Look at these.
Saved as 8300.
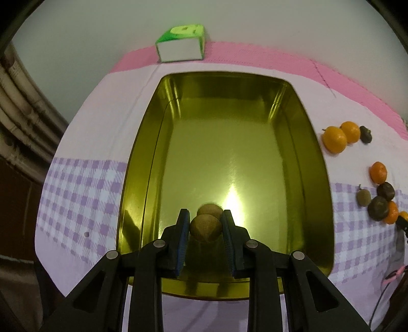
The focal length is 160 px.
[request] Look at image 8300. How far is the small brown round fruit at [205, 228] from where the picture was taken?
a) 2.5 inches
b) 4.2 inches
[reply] b) 4.2 inches
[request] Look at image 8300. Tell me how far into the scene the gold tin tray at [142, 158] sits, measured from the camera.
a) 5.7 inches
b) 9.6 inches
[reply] a) 5.7 inches
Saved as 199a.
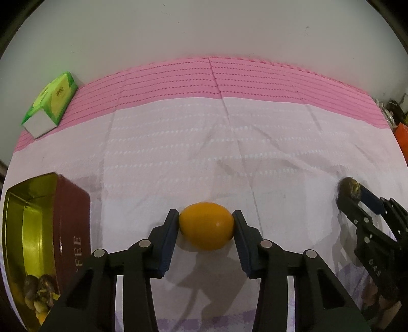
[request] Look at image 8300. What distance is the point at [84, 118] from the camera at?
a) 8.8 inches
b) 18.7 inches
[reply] a) 8.8 inches
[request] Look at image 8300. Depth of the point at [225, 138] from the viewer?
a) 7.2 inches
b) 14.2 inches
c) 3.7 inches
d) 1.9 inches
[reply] a) 7.2 inches
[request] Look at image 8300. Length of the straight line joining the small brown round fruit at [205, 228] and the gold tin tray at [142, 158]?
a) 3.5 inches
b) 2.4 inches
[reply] a) 3.5 inches
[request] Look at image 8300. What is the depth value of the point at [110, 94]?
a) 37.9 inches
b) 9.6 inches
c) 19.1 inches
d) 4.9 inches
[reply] b) 9.6 inches
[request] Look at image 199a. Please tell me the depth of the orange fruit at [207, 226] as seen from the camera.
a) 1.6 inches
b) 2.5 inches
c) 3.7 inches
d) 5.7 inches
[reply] c) 3.7 inches
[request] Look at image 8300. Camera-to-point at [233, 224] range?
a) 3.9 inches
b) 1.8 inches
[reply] a) 3.9 inches
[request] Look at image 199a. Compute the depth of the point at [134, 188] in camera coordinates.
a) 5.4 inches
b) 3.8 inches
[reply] a) 5.4 inches
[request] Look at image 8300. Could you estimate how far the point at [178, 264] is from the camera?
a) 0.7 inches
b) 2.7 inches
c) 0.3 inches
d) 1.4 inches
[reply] b) 2.7 inches
